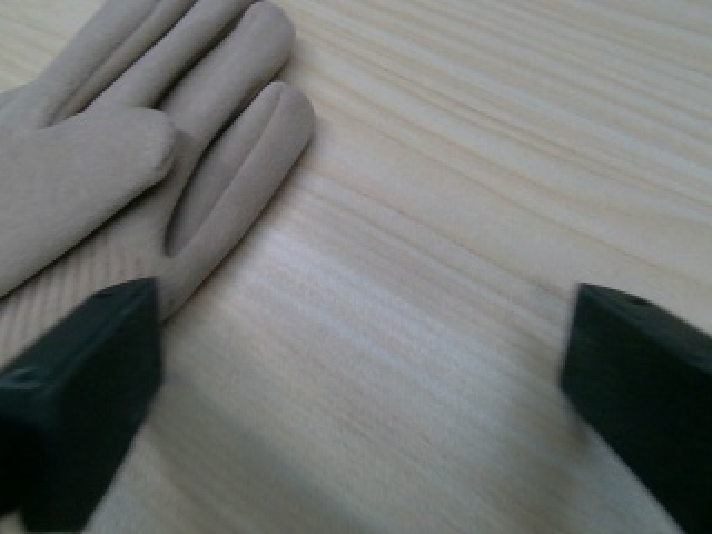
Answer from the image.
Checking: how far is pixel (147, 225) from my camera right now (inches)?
around 3.7 in
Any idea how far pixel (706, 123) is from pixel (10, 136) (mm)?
around 179 mm
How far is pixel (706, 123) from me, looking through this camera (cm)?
around 14.4 cm
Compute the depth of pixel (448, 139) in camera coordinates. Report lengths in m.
around 0.137 m
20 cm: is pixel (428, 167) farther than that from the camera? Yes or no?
no
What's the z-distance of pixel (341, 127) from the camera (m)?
around 0.136 m
